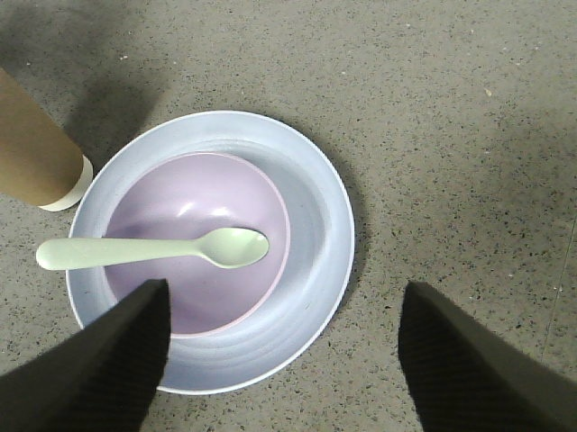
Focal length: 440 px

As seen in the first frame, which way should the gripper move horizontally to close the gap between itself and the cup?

left

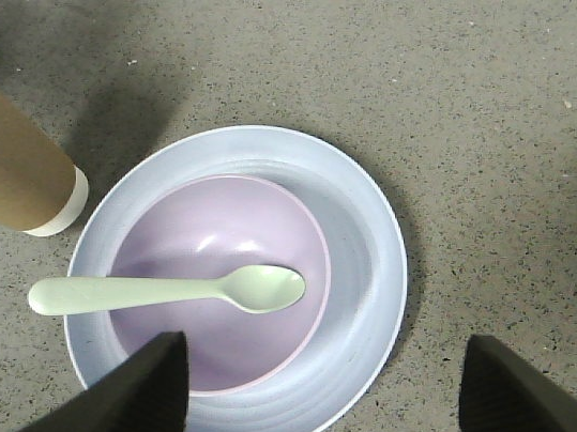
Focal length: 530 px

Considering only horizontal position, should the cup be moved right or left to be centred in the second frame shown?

right

